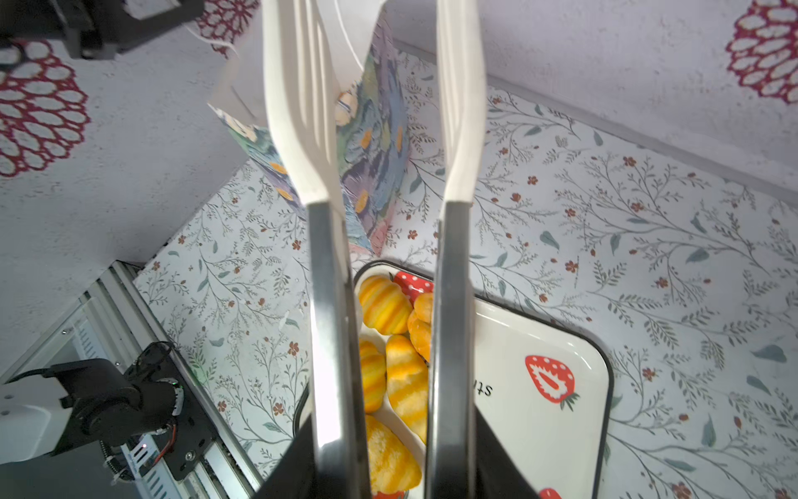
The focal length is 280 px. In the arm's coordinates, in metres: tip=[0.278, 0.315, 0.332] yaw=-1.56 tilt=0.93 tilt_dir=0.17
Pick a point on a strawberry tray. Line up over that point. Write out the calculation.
Strawberry tray: at (541, 369)
Going straight down, the gripper lands at: (443, 389)
Error right in the image ≈ 0.125 m
Error up in the image ≈ 0.021 m
Image right, in the arm's axes = (cos(yaw), sin(yaw)) = (cos(-1.56), sin(-1.56)) = (0.011, -1.000)
Image up, in the arm's axes = (-sin(yaw), cos(yaw)) = (1.000, 0.011)
Move = error right × image right + error up × image up = 0.125 × (0.011, -1.000) + 0.021 × (1.000, 0.011) = (0.022, -0.125) m
Goal = tip + move = (0.278, 0.315) + (0.022, -0.125) = (0.300, 0.190) m
Distance to move = √(0.022² + (-0.125)²) = 0.127 m
Lined up before the move (within 0.02 m)? 0.127 ≥ 0.02, so no
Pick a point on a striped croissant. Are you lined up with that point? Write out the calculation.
Striped croissant: at (408, 375)
Going straight down, the gripper lands at: (443, 389)
Error right in the image ≈ -0.041 m
Error up in the image ≈ 0.016 m
Image right, in the arm's axes = (cos(yaw), sin(yaw)) = (cos(-1.56), sin(-1.56)) = (0.011, -1.000)
Image up, in the arm's axes = (-sin(yaw), cos(yaw)) = (1.000, 0.011)
Move = error right × image right + error up × image up = -0.041 × (0.011, -1.000) + 0.016 × (1.000, 0.011) = (0.016, 0.041) m
Goal = tip + move = (0.278, 0.315) + (0.016, 0.041) = (0.294, 0.356) m
Distance to move = √(0.016² + 0.041²) = 0.044 m
Lined up (within 0.02 m)? 0.044 ≥ 0.02, so no
